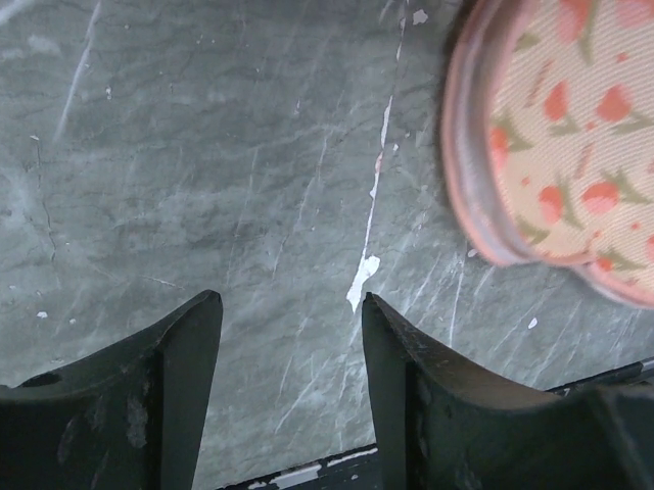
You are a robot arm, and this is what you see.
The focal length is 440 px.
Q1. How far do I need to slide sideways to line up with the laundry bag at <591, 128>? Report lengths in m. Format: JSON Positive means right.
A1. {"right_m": 0.165}

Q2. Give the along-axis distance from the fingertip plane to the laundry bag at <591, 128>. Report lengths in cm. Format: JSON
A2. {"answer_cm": 13.0}

